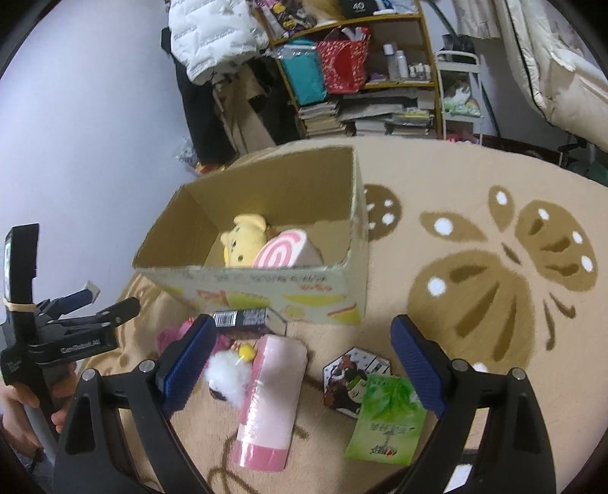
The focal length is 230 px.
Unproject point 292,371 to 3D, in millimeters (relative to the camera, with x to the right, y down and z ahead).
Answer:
(-10, 111, 199)

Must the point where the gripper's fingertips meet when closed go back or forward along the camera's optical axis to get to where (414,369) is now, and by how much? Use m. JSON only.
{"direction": "back", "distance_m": 0.050}

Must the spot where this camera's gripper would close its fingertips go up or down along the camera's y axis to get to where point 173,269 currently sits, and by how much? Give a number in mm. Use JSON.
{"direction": "up", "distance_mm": 21}

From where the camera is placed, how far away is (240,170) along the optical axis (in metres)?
0.27

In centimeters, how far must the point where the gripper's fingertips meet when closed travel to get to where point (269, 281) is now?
5.1

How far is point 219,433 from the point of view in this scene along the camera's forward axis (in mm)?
181

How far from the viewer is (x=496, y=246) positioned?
0.693 feet

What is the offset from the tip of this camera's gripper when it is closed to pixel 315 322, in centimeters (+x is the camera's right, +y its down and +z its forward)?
(1.1, 3.5, 10.5)

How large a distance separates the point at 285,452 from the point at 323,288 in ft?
0.53

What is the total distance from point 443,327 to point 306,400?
0.488 ft

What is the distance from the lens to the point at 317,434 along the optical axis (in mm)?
165

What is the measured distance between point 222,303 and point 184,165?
1.23 meters

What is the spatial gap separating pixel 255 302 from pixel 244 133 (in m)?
1.12

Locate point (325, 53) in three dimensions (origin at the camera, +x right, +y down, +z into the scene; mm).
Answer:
(90, -815, 704)

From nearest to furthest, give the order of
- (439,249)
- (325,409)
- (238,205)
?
1. (325,409)
2. (439,249)
3. (238,205)

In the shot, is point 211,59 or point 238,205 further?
point 211,59

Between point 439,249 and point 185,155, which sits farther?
point 185,155

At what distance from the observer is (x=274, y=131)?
1.12 m

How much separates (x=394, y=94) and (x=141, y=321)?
1.22 meters

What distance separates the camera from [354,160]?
200mm

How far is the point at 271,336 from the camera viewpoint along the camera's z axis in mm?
217

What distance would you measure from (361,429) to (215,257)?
0.30m

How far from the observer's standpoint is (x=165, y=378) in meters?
0.06

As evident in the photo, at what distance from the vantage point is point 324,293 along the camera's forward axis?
174mm

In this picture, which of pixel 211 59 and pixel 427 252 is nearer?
pixel 427 252

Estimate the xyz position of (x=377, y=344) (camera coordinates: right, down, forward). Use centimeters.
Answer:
(7.1, 8.7, 20.3)

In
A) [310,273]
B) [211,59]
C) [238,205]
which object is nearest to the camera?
[310,273]
